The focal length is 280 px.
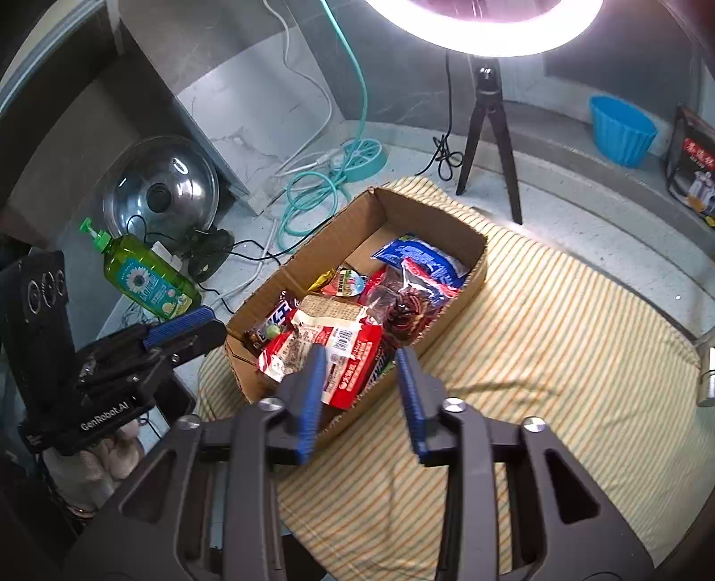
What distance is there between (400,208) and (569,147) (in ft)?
0.893

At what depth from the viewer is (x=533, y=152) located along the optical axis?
0.317 m

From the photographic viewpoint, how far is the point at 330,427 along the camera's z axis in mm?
192

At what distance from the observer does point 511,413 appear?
0.196m

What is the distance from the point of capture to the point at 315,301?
0.962 feet

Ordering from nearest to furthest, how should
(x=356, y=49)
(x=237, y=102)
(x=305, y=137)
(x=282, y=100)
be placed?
(x=356, y=49), (x=237, y=102), (x=282, y=100), (x=305, y=137)

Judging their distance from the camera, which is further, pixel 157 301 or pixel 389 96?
pixel 389 96

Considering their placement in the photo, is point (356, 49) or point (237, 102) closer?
point (356, 49)

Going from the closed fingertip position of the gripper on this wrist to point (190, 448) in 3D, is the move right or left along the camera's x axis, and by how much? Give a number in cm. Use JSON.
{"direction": "left", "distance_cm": 4.8}

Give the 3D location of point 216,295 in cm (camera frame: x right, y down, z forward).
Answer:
(-27.0, 2.5, 47.2)

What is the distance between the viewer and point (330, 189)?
20.07 inches

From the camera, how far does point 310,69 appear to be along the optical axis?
466 mm

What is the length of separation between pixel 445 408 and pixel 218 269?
0.547 m

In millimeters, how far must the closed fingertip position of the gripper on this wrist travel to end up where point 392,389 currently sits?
142

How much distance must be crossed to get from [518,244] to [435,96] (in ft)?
0.948

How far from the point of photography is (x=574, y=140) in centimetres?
26.8

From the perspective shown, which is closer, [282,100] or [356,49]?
[356,49]

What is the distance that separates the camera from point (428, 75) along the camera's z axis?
1.136 feet

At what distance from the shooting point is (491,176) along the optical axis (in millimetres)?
397

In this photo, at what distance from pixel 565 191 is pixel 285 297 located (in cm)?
42.4

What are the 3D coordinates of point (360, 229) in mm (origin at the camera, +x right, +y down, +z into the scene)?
(2, -66, 342)

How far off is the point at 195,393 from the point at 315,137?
0.580 m

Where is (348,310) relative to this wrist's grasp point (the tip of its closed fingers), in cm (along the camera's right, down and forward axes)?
(-1.1, -0.9, 13.9)

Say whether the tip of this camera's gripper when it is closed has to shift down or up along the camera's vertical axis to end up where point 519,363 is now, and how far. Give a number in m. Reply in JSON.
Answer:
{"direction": "down", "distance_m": 0.038}

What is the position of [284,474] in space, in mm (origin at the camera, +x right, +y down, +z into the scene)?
(-79, 206, 234)

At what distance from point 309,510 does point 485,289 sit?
0.296 meters

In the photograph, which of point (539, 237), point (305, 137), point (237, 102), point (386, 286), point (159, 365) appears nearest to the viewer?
point (159, 365)
